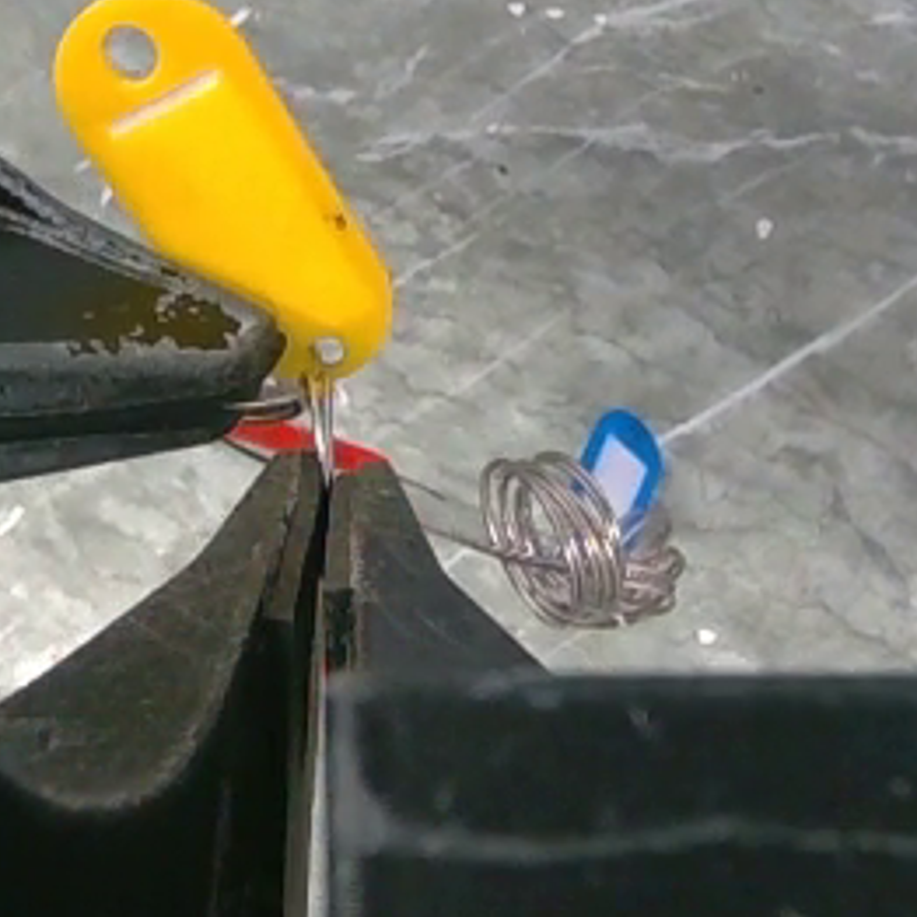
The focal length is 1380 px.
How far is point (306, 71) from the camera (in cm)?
40.2
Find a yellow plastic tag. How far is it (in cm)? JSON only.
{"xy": [166, 96], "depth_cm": 14.2}
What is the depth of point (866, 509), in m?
0.35
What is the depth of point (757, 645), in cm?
35.1
